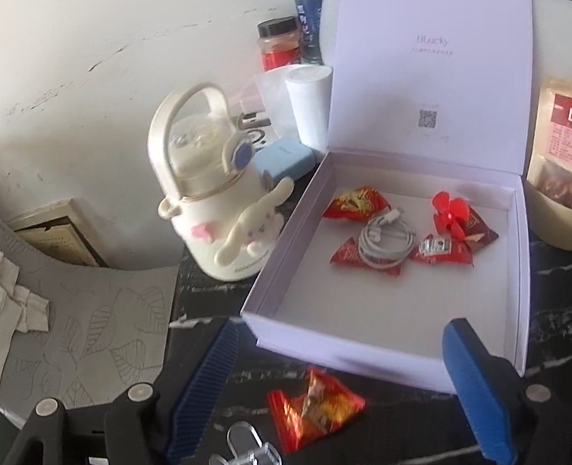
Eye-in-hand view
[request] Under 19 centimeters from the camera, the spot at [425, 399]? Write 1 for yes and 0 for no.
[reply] 0
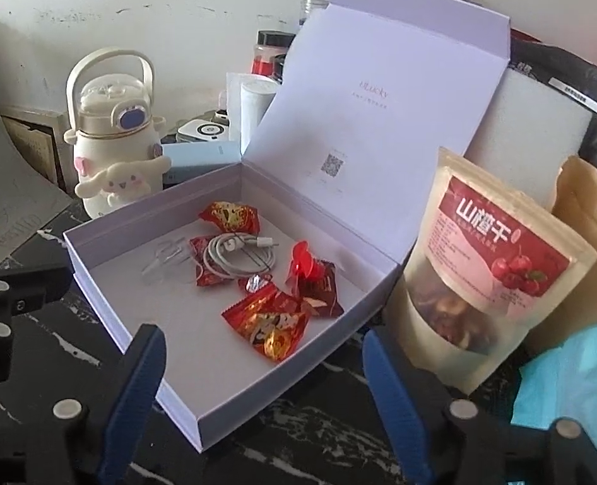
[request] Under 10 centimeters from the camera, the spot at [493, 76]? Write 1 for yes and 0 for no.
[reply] 0
